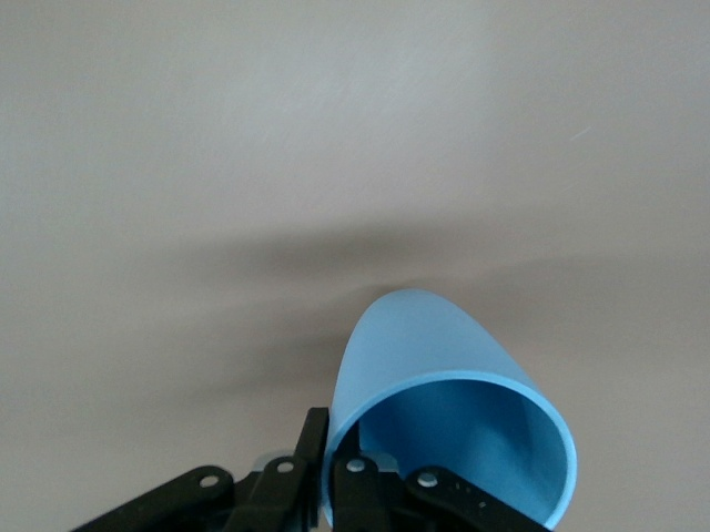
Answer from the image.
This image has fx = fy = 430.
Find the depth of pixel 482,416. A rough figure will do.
approximately 19 cm
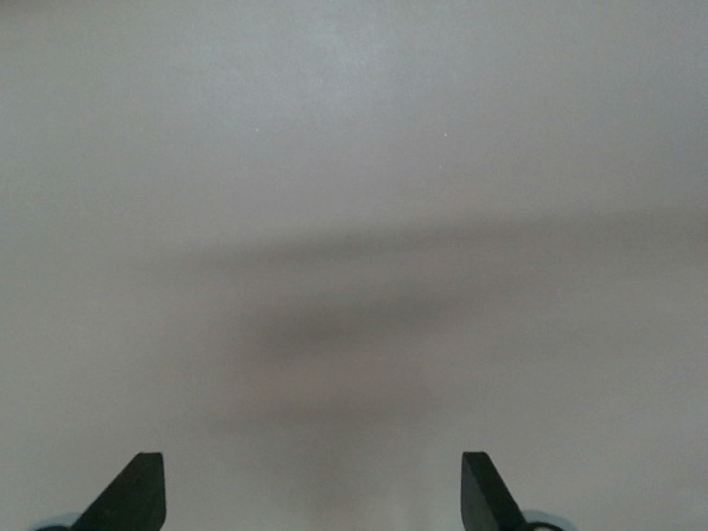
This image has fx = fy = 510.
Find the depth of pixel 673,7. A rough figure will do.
approximately 50 cm
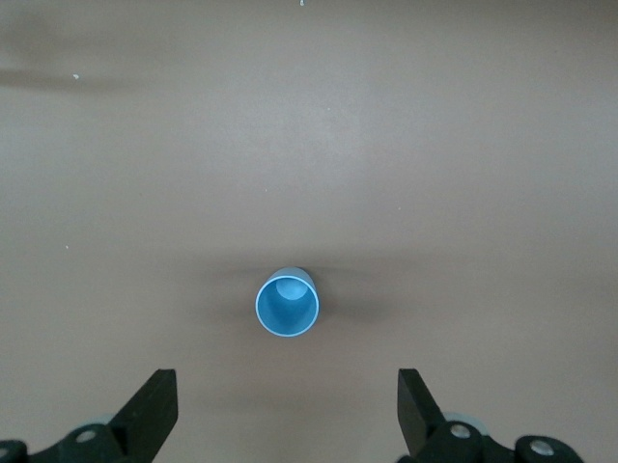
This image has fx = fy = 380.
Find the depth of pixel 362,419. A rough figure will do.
approximately 60 cm
